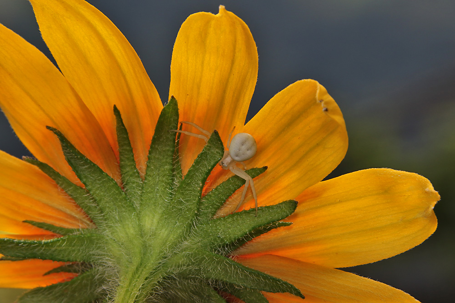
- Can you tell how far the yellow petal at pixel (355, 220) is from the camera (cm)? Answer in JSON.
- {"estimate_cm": 8.5}
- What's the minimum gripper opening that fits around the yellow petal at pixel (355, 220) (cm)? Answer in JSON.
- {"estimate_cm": 1.2}
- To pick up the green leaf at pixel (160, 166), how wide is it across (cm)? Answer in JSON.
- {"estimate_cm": 0.3}
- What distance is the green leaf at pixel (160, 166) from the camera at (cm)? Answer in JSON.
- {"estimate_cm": 8.3}
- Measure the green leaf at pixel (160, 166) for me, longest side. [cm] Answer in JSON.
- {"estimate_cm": 1.7}
